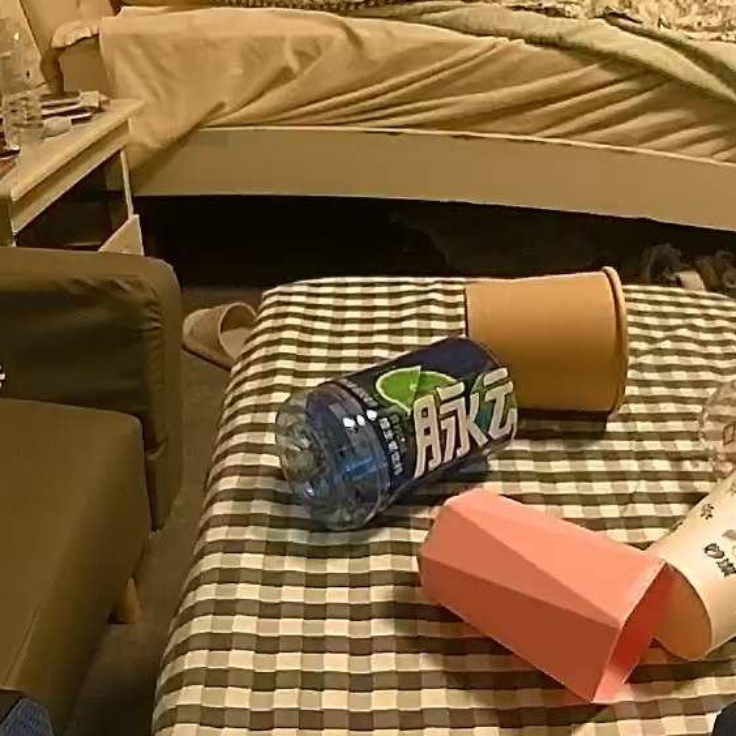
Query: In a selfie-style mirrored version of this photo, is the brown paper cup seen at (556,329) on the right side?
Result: No.
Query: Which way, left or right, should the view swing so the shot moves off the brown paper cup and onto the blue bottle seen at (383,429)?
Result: Left.
